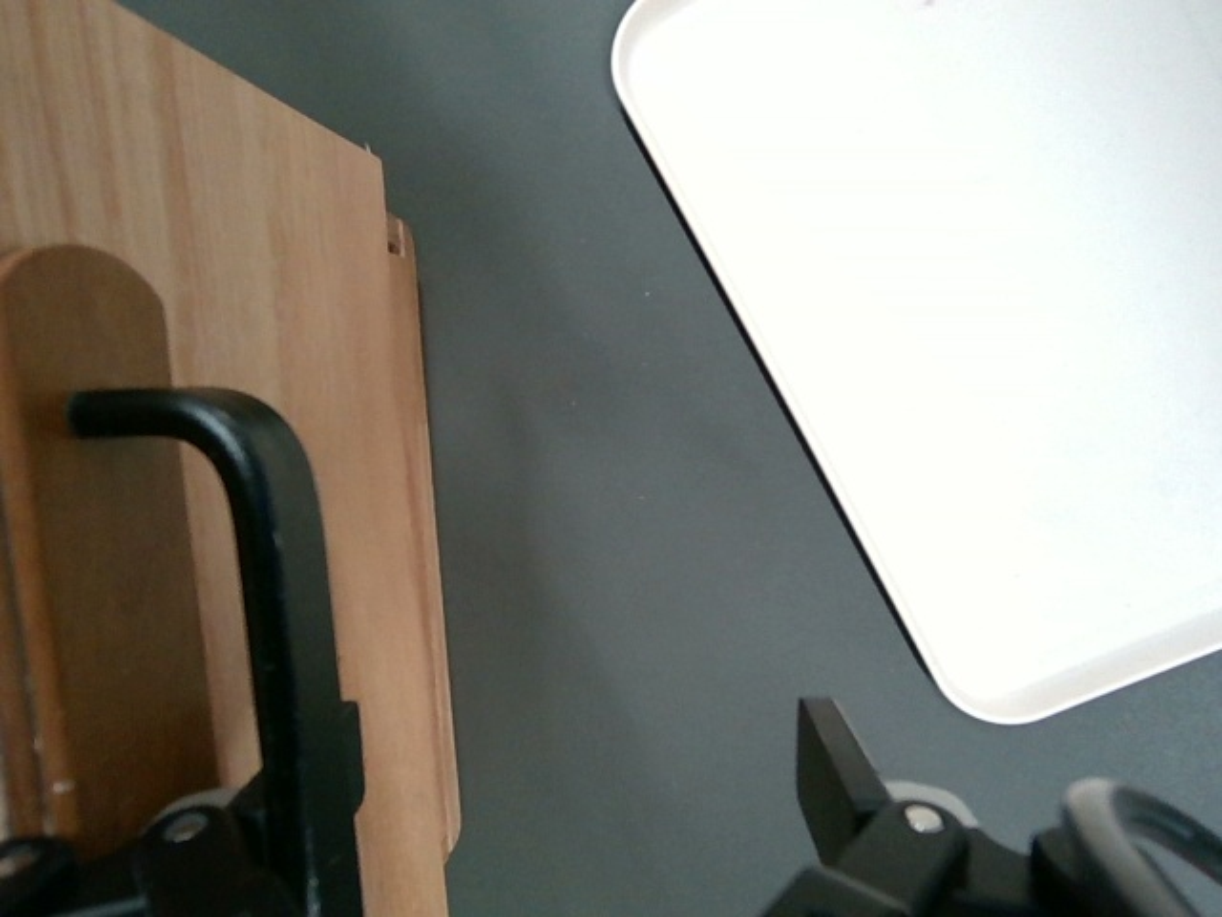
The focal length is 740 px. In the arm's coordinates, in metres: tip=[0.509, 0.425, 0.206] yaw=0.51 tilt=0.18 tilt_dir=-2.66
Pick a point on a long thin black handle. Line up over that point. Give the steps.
Long thin black handle: pixel (260, 463)
Where the gripper would land: (684, 509)
Offset right in the image ≈ -0.031 m
Offset up in the image ≈ 0.060 m
Image right, in the arm's axes = (cos(yaw), sin(yaw)) = (cos(0.51), sin(0.51)) = (0.873, 0.488)
Image up, in the arm's axes = (-sin(yaw), cos(yaw)) = (-0.488, 0.873)
Move = offset right · image right + offset up · image up = -0.031 · (0.873, 0.488) + 0.060 · (-0.488, 0.873) = (-0.056, 0.037) m
Goal = tip + move = (0.509, 0.425) + (-0.056, 0.037) = (0.453, 0.462) m
Length of the move = √((-0.056)² + 0.037²) = 0.067 m
Lined up before the move (within 0.02 m)? 0.067 ≥ 0.02, so no
